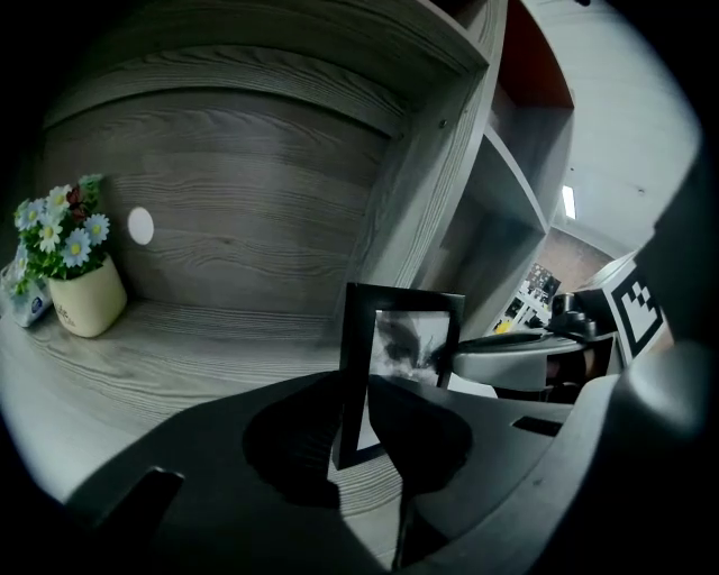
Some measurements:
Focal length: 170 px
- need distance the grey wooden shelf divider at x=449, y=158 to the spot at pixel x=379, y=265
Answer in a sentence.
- The segment joining the grey wooden shelf divider at x=449, y=158 and the spot at pixel x=379, y=265 has a length of 11.3 cm.
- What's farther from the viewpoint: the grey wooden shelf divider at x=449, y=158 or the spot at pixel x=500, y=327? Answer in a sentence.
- Comparing the spot at pixel x=500, y=327 and the grey wooden shelf divider at x=449, y=158, the more distant object is the spot at pixel x=500, y=327.
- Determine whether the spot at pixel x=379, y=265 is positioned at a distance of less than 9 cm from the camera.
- no
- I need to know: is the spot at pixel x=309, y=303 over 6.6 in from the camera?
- yes
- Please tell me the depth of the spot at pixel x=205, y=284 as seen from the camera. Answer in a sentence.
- The estimated depth of the spot at pixel x=205, y=284 from the camera is 18.8 cm.
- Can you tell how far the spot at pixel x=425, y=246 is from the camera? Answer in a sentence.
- The spot at pixel x=425, y=246 appears at a camera distance of 11.8 cm.
